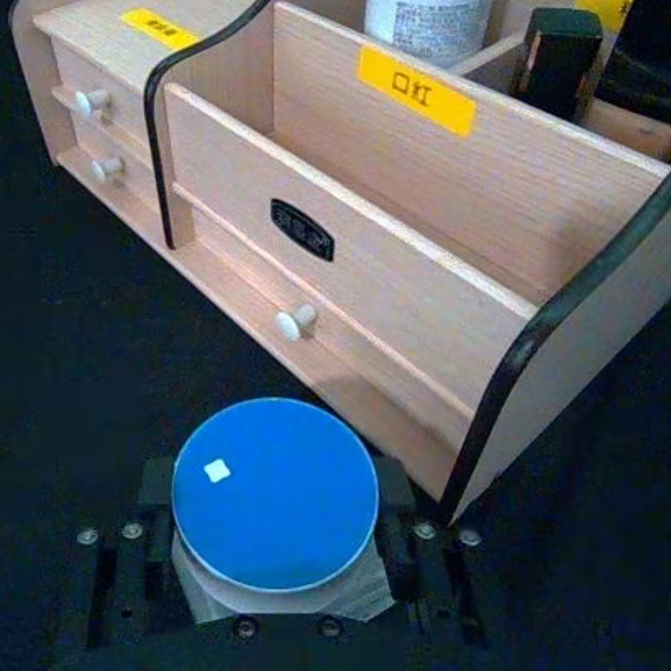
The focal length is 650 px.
From the lens, the blue lid is about 145 millimetres away.
The width across the blue lid works out to 46 millimetres.
